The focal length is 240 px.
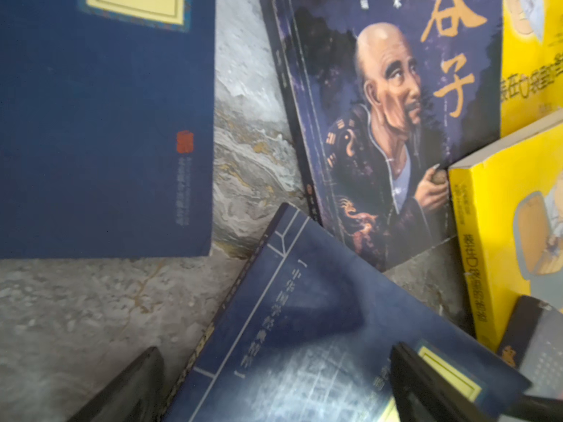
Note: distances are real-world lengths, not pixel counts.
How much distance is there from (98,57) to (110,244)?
0.059 meters

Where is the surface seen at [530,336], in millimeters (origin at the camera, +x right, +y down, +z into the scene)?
(147, 69, 145)

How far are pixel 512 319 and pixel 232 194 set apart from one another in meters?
0.187

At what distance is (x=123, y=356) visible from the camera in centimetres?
8.9

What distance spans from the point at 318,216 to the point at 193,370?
76 millimetres

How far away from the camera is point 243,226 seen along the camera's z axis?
0.362ft

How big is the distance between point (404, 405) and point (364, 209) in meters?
0.075

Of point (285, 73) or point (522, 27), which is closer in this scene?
point (285, 73)

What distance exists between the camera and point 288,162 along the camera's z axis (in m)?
0.121

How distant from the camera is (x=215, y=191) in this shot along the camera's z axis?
4.16 inches

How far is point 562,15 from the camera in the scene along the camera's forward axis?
8.18 inches

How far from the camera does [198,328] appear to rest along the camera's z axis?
0.101 metres

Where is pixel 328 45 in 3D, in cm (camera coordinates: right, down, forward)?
(2.2, -7.2, 11.5)

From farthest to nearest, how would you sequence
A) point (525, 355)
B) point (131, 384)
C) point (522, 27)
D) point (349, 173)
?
point (522, 27), point (525, 355), point (349, 173), point (131, 384)

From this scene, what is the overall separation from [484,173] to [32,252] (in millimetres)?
200

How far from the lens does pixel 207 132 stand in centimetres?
9.5

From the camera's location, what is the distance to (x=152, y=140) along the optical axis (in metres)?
0.088

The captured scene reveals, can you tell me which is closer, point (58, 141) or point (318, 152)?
point (58, 141)

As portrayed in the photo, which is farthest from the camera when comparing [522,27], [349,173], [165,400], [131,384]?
[522,27]

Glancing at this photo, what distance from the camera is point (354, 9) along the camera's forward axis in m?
0.120

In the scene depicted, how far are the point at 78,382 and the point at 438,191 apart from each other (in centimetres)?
18.7

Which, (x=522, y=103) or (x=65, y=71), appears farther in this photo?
(x=522, y=103)

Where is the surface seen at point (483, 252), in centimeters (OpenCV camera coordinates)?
(11.6, 2.3, 14.2)
